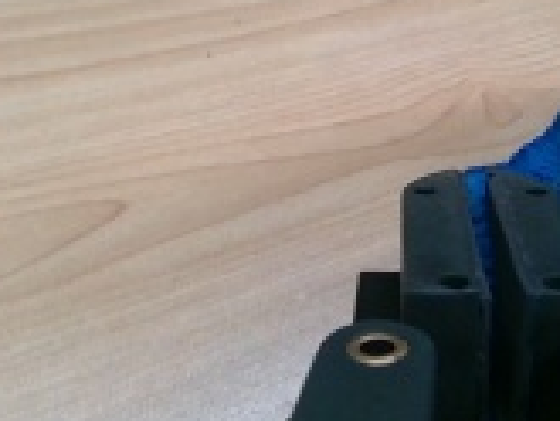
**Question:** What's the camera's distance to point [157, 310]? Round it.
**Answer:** 16 centimetres.

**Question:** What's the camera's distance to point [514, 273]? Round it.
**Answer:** 8 centimetres.

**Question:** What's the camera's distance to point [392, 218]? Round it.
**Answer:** 17 centimetres.

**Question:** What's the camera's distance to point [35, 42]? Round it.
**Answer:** 21 centimetres.

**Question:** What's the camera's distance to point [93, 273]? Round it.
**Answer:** 16 centimetres.

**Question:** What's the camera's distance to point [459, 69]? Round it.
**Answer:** 21 centimetres.

